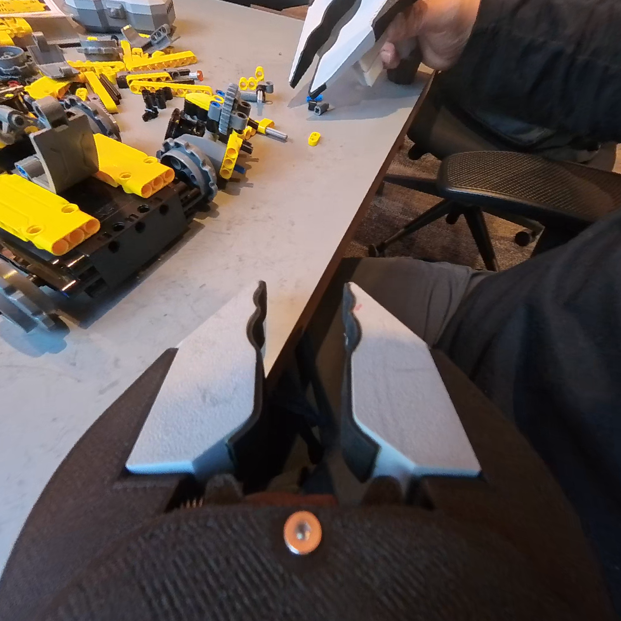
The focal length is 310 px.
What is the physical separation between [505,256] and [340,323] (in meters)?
1.190

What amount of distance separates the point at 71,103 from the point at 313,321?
23.0cm

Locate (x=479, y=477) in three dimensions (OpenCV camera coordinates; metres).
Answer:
(0.033, 0.033, 0.061)

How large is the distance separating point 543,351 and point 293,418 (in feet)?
0.557

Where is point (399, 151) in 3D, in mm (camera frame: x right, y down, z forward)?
(435, -771, 1545)

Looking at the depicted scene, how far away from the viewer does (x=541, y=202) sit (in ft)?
1.009

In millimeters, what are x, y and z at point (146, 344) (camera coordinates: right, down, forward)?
(-79, 17, 148)

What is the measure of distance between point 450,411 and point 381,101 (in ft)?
1.130

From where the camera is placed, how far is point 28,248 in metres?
0.143

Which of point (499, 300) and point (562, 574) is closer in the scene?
point (562, 574)

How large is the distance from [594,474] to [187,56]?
0.451 metres

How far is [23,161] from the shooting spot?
14.2cm

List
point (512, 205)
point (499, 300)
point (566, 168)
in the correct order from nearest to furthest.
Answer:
point (499, 300)
point (512, 205)
point (566, 168)

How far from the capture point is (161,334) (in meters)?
0.152

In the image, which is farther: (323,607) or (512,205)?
(512,205)

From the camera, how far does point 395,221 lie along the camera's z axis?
4.180 ft

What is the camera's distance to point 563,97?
0.305 meters

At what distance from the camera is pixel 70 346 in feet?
0.472

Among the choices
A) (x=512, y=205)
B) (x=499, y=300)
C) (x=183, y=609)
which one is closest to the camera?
(x=183, y=609)

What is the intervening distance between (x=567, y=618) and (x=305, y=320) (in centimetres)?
14.7

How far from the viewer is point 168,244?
186 millimetres

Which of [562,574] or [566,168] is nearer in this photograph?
[562,574]

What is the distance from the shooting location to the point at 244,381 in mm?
82
